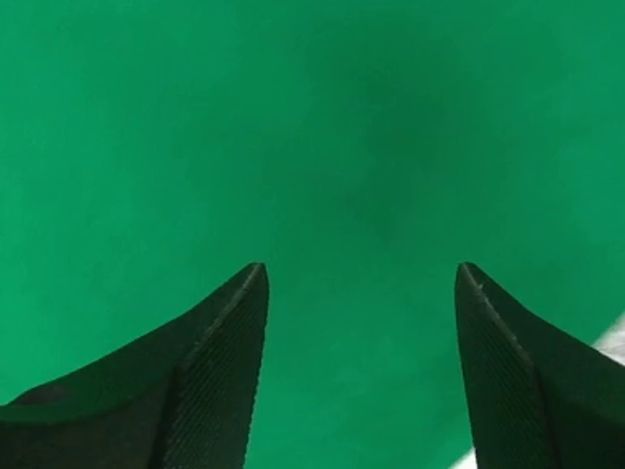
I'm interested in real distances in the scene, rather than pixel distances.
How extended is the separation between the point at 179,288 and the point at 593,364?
0.177 m

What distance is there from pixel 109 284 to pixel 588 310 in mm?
175

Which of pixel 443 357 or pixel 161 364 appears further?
pixel 443 357

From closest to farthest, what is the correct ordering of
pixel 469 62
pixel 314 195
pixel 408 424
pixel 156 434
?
pixel 156 434, pixel 469 62, pixel 314 195, pixel 408 424

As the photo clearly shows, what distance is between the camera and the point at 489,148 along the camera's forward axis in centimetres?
21.0

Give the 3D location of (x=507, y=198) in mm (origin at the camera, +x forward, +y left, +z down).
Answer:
(215, -67, -12)

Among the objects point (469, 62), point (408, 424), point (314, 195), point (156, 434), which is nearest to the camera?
point (156, 434)

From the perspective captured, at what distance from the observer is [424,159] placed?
0.701 ft

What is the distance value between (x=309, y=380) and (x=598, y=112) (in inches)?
5.58

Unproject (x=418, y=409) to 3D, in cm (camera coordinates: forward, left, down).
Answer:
(24.5, -4.1, 6.7)

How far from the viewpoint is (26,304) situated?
249mm

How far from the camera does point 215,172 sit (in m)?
0.224

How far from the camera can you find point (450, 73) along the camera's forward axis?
20.4 centimetres

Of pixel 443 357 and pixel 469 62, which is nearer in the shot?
pixel 469 62

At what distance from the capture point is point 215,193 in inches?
8.91

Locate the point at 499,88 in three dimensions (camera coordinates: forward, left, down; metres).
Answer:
(0.203, -0.061, -0.048)

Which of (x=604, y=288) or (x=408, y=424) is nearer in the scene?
(x=604, y=288)

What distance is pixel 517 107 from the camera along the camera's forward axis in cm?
20.5

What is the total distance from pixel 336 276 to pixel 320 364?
36 mm

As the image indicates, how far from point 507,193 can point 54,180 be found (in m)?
0.159

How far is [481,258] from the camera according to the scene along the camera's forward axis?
0.731 ft

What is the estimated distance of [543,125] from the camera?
0.675 ft

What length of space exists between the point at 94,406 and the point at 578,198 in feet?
0.605
